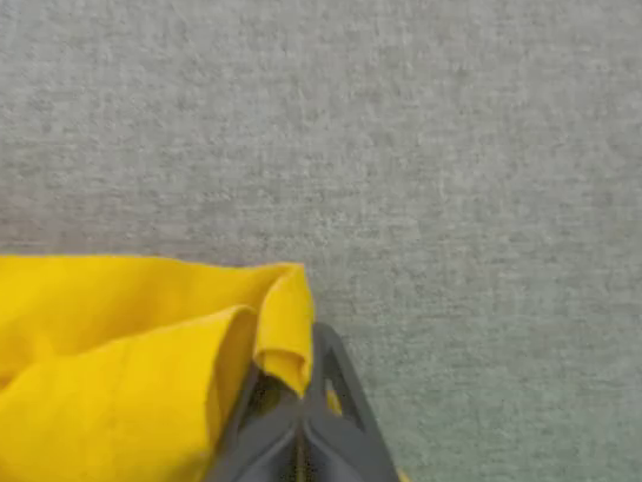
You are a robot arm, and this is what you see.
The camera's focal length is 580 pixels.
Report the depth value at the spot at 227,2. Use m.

around 0.128 metres

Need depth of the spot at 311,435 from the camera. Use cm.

around 7.4 centimetres

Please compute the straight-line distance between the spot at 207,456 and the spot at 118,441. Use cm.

around 1.3 centimetres

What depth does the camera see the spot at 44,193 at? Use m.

around 0.112 metres

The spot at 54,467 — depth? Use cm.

around 8.0 centimetres

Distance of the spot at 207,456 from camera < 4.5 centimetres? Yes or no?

no

